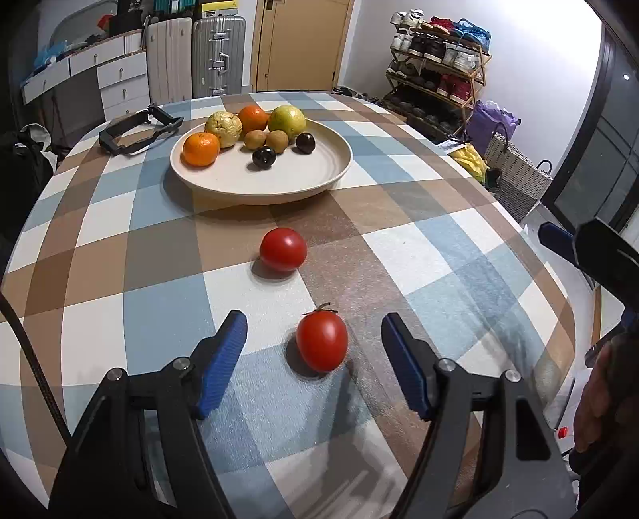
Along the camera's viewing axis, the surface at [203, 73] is 1197 mm out.
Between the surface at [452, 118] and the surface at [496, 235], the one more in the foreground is the surface at [496, 235].
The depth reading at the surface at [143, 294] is 142 mm.
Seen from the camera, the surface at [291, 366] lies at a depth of 132 mm.
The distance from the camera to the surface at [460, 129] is 1221 mm.
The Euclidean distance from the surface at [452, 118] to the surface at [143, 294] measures 1790 mm.
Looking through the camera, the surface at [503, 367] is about 141 mm away.
